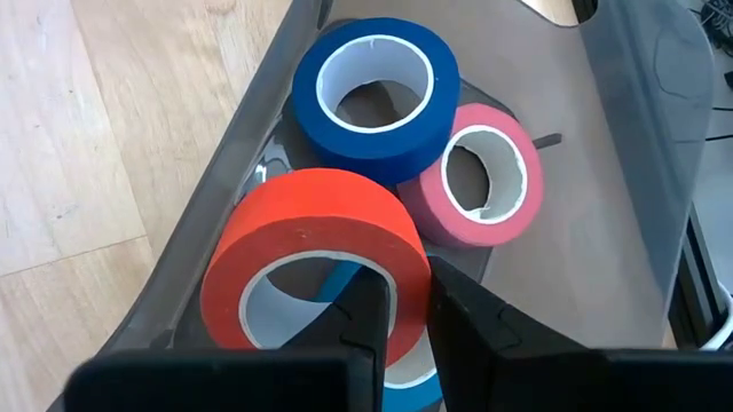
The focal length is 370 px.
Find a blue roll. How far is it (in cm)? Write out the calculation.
Pixel: (378, 49)
Edge pixels: (297, 70), (452, 121)
Apparent size = √((452 - 297)² + (121 - 70)²) = 163 px
True size ≈ 5.9 cm
Depth = focal length × true size / apparent size = 370 × 5.9 / 163 = 13.4 cm
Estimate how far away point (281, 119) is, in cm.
16.0
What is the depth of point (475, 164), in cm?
17.9
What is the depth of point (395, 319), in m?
0.097
